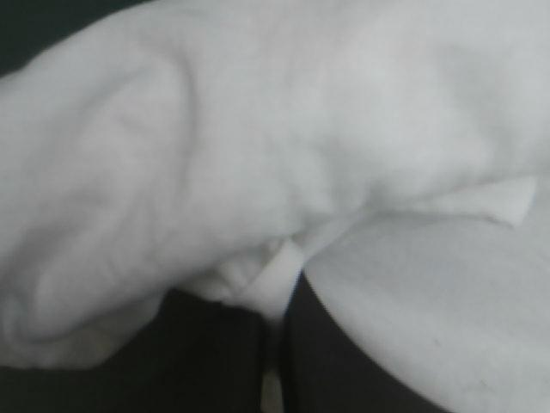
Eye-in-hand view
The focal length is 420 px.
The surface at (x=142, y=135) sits 0.10 metres from the camera.
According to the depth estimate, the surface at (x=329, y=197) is 0.11 metres from the camera.
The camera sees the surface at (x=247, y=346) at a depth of 0.08 metres.
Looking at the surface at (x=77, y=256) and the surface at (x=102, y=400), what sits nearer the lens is the surface at (x=77, y=256).
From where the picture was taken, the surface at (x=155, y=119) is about 0.10 metres away.
